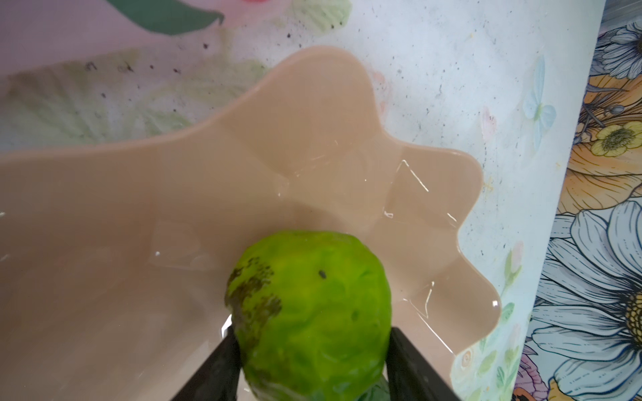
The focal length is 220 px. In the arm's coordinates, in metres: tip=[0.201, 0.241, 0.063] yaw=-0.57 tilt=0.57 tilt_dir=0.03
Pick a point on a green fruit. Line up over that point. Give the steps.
Green fruit: pixel (308, 294)
Going straight down, the gripper lands at: (311, 341)
Offset right in the picture ≈ -0.008 m
Offset up in the picture ≈ 0.027 m
Picture right, in the arm's axes = (cos(yaw), sin(yaw)) = (cos(-0.57), sin(-0.57)) = (0.842, -0.540)
Picture up, in the arm's axes = (-sin(yaw), cos(yaw)) = (0.540, 0.842)
Move = offset right × picture right + offset up × picture up = -0.008 × (0.842, -0.540) + 0.027 × (0.540, 0.842) = (0.008, 0.027) m
New position = tip + move = (0.201, 0.241) + (0.008, 0.027) = (0.209, 0.268) m
Length of the move = √(0.008² + 0.027²) = 0.028 m
Lined up before the move (within 0.02 m)? 0.028 ≥ 0.02, so no
